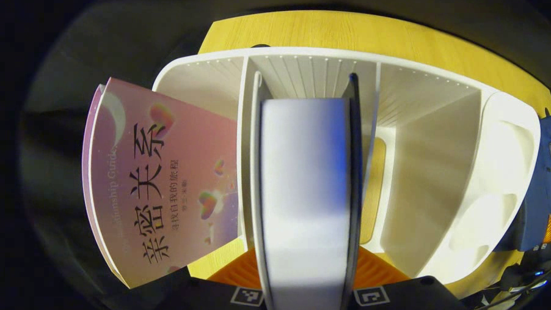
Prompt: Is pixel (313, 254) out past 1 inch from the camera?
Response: Yes

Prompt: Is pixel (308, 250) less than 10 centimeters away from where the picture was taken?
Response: Yes

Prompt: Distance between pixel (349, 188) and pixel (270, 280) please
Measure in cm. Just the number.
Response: 5.5

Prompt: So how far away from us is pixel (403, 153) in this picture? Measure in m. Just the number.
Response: 0.217

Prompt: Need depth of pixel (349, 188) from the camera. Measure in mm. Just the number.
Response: 65

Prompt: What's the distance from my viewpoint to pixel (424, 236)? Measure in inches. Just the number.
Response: 5.3

